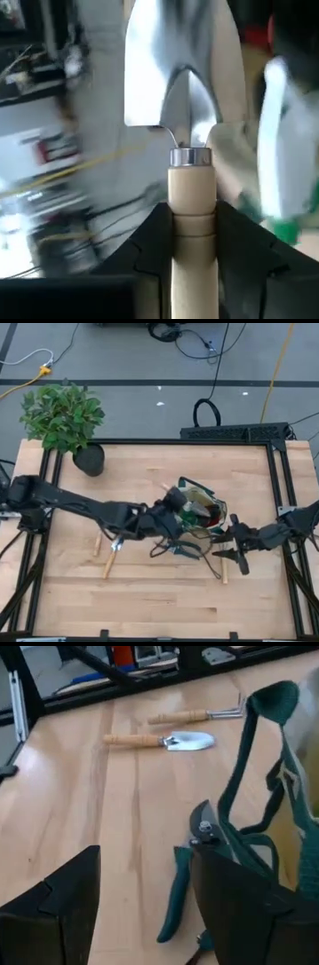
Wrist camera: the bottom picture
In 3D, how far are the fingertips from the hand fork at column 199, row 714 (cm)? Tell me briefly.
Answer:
40.5 cm in a straight line.
